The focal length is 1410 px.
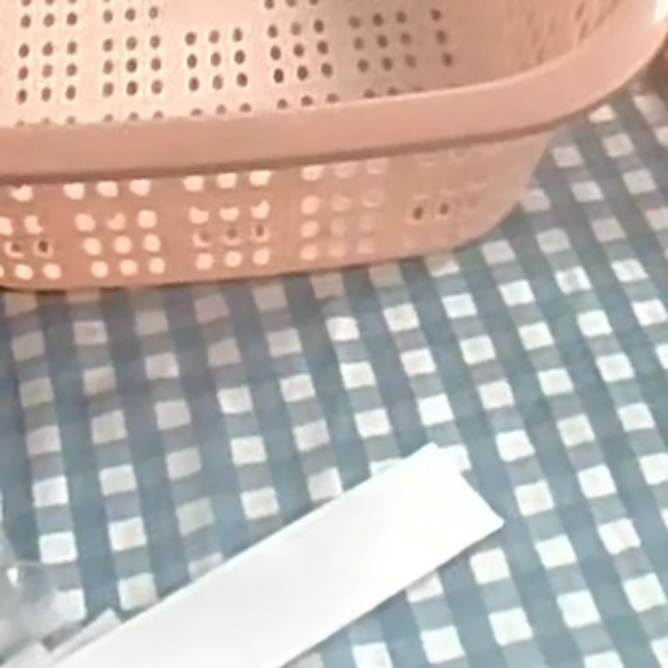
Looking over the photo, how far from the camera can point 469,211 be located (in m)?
0.45

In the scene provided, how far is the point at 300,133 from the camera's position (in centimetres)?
38.0

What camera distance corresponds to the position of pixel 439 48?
0.54m

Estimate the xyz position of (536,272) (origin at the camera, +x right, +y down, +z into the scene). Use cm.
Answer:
(6.9, -2.1, 48.3)

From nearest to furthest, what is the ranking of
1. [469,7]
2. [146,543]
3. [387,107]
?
[387,107]
[146,543]
[469,7]

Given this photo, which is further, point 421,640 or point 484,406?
point 484,406

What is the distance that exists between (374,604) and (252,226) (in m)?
0.12

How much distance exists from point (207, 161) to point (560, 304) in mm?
148

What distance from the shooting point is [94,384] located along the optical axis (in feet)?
1.48

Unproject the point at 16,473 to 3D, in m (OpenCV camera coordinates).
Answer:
(-0.096, 0.042, 0.430)

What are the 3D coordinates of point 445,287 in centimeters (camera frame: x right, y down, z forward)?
(3.8, -1.6, 47.8)

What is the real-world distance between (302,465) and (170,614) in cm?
6.1

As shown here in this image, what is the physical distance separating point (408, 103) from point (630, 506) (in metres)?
0.14

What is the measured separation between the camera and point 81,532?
1.379 ft

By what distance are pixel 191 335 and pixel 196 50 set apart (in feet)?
0.43

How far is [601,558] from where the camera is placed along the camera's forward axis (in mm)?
420

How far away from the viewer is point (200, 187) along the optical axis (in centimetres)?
41.3

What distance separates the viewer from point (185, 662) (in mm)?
394

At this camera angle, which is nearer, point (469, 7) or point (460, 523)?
point (460, 523)

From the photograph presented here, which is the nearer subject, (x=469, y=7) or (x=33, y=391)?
(x=33, y=391)

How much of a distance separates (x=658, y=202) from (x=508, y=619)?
0.17 m

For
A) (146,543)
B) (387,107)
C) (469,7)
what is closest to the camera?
(387,107)

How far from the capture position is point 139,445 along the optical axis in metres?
0.44
